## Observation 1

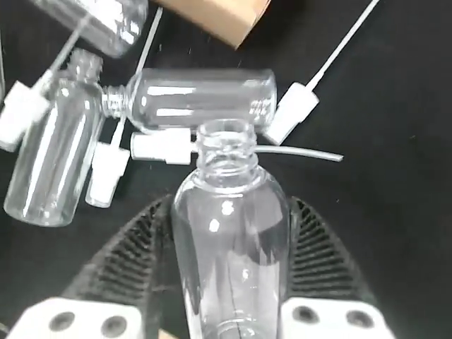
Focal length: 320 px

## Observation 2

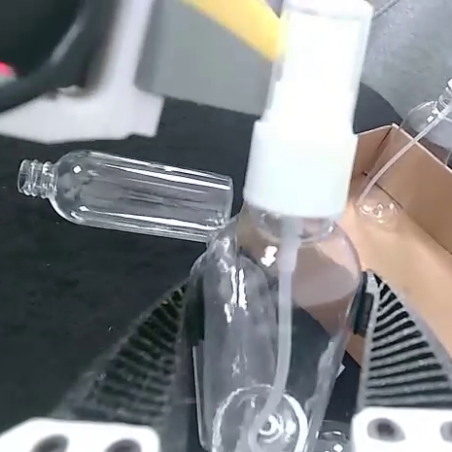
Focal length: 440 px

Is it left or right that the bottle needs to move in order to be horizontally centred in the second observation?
Right.
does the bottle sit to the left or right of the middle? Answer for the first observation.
Left.
